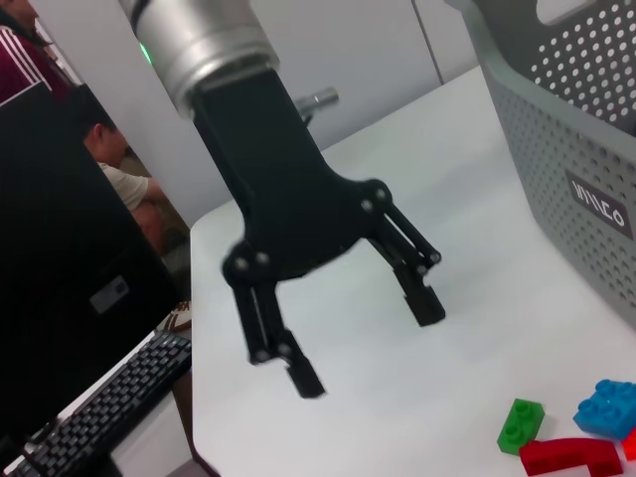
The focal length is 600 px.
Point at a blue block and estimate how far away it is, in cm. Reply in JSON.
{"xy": [606, 414], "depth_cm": 31.3}
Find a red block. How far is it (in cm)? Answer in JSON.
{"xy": [551, 456], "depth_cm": 31.3}
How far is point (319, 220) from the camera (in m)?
0.310
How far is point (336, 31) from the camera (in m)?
0.726
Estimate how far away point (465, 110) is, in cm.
67.0
